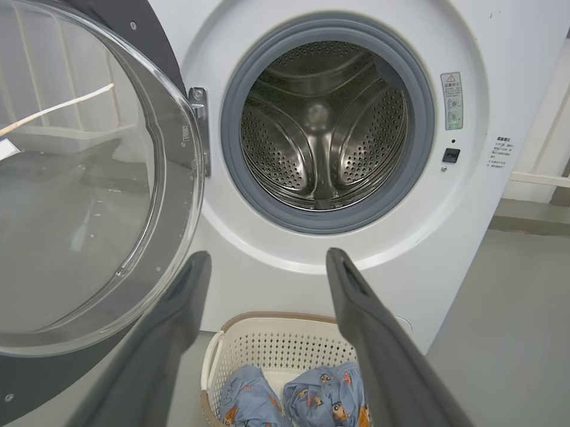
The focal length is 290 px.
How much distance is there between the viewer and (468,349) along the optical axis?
66.8 cm

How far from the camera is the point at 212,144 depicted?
450 millimetres

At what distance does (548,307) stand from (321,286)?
0.75 metres

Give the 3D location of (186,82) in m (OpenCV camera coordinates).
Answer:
(-0.141, -0.188, 0.408)

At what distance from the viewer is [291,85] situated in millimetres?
701

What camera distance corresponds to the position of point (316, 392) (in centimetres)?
50.1

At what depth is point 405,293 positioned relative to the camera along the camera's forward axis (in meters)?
0.54

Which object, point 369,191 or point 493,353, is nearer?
point 369,191

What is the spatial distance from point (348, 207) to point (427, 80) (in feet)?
0.73

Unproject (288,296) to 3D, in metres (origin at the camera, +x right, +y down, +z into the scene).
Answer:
(0.008, 0.161, 0.564)

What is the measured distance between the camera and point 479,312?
779 millimetres

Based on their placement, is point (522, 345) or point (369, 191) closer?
point (369, 191)

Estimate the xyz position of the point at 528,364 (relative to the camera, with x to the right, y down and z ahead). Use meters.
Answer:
(0.542, 0.337, 0.642)

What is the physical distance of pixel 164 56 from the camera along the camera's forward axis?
319 mm

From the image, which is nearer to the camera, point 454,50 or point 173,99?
point 173,99

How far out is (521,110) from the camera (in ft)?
1.27

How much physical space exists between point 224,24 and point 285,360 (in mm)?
585

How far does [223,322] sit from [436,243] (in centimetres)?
43.6

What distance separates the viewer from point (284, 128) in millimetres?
764

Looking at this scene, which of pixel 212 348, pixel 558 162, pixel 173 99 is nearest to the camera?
pixel 173 99

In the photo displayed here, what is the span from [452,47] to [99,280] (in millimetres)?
509

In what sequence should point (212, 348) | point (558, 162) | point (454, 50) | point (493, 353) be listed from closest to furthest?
point (454, 50), point (212, 348), point (493, 353), point (558, 162)
